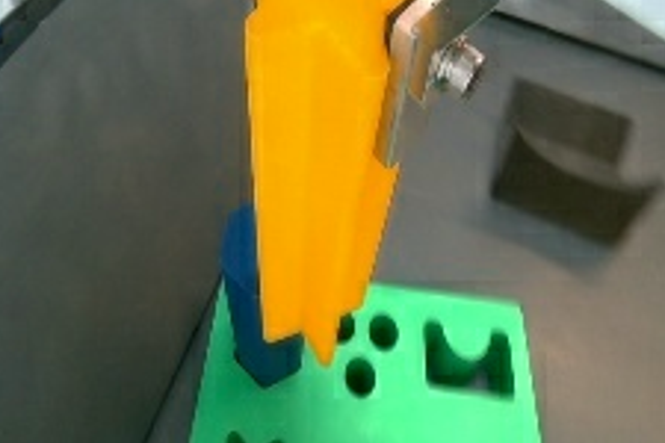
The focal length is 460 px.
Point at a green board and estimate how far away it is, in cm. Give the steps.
Position in the image: (427, 403)
Edge pixels: (199, 413), (533, 413)
Size in pixels = 533 - 199 = 334 px
Real size ≈ 22.7 cm
Depth = focal length × real size / size in pixels = 460 × 22.7 / 334 = 31.3 cm
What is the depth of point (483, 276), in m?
0.420
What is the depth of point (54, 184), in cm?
32.4
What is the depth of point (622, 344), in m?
0.389
